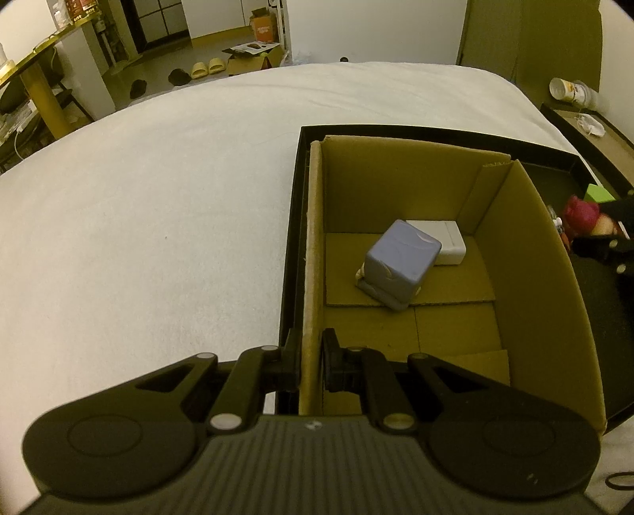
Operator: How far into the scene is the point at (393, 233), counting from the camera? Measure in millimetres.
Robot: 200 millimetres.
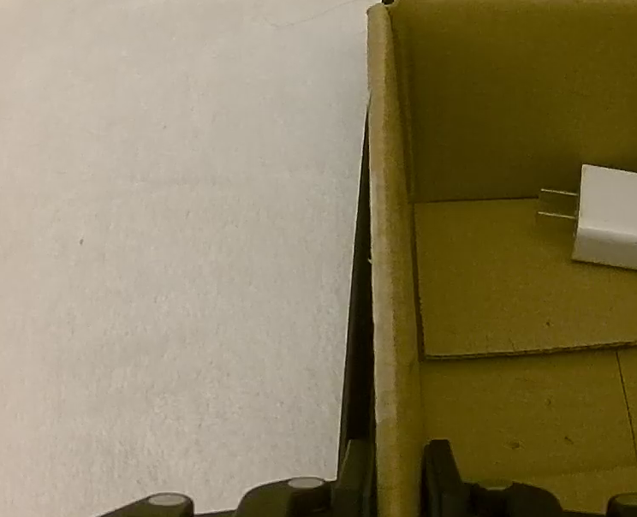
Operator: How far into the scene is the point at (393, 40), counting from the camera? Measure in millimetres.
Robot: 188 millimetres.
